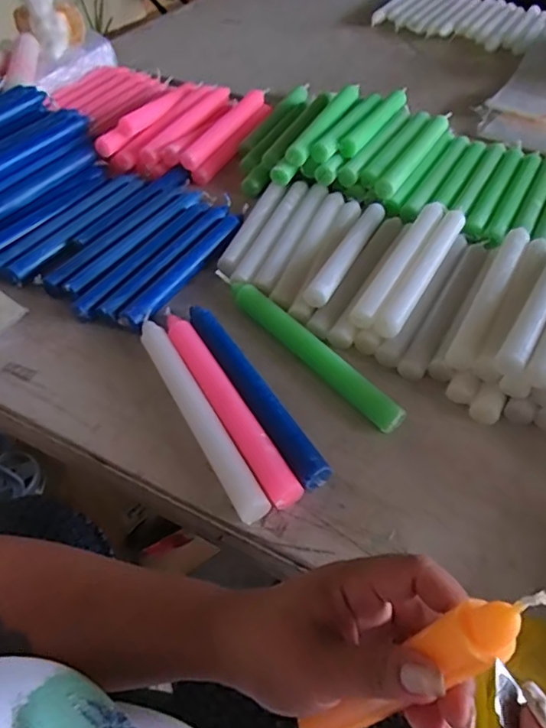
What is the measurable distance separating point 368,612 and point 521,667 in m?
0.142

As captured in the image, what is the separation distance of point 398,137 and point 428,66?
36.3 cm

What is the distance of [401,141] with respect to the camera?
669mm

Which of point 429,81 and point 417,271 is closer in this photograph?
point 417,271

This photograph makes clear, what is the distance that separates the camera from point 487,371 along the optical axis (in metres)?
0.436

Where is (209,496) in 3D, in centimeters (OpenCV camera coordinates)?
(-4.6, 9.7, 39.7)

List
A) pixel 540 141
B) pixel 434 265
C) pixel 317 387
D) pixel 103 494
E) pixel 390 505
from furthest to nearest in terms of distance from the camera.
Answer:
pixel 103 494 → pixel 540 141 → pixel 434 265 → pixel 317 387 → pixel 390 505

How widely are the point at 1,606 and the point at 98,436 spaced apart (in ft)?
0.508

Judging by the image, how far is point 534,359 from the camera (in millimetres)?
408

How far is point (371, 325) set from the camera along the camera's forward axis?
46.9cm

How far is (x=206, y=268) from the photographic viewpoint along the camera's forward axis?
54.5cm

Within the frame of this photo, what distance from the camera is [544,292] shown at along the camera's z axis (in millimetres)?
469

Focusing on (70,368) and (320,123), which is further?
(320,123)

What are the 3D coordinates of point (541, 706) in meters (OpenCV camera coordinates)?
(0.091, 0.116, 0.184)

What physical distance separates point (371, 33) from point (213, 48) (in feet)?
0.981

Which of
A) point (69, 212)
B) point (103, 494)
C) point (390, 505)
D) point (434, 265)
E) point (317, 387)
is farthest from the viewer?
point (103, 494)

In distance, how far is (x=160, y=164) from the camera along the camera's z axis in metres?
0.663

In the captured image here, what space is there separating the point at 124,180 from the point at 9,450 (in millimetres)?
568

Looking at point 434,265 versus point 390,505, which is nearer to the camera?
point 390,505

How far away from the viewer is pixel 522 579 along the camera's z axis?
0.350 meters

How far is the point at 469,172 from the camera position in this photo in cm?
65.3

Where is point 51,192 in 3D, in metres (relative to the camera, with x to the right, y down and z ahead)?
(-0.254, -0.197, 0.622)

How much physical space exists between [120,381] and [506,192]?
0.481m
